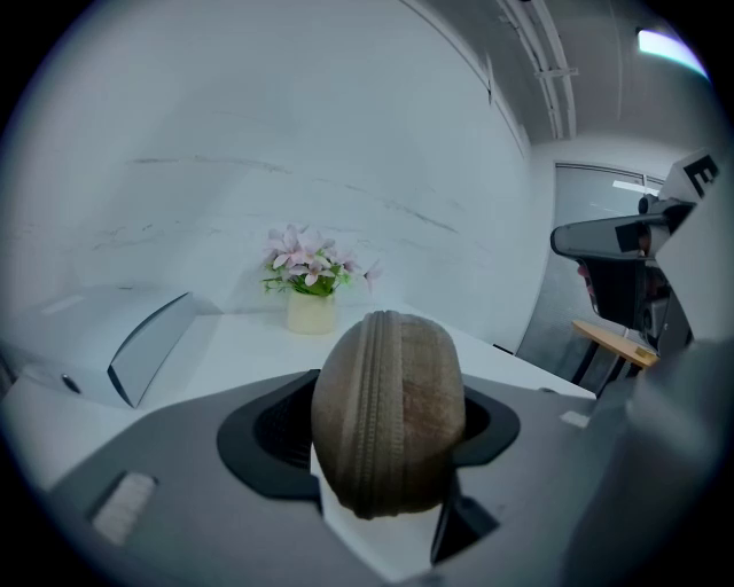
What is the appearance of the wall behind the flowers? The wall is pale with faint grey, marble-like veins.
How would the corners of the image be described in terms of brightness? Very dark, nearly black
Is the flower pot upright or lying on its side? The flower pot is standing upright.
Which object has the greater depth, point 437,317 or the point located at 389,414? point 437,317
Tell me the distance from the viewpoint to point 522,213. 121.0 centimeters
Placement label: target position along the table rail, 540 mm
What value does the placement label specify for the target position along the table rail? 540 mm
